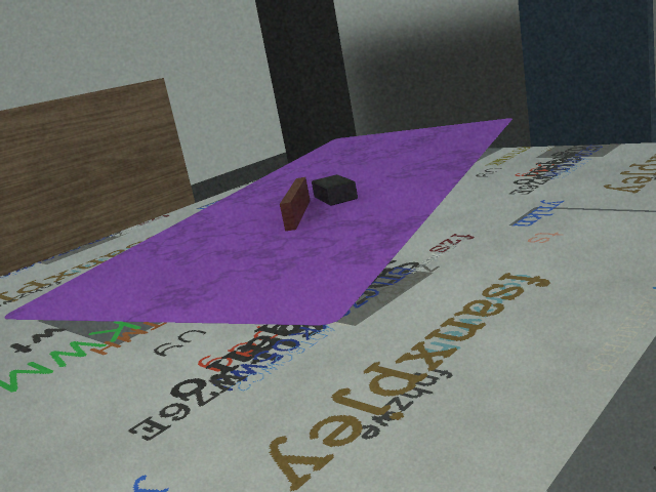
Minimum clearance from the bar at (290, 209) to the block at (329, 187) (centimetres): 0.6 cm
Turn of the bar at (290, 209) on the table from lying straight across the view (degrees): 84 degrees
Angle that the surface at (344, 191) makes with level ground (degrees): 90 degrees
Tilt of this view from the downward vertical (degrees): 73 degrees
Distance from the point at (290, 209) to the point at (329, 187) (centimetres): 6.6 cm
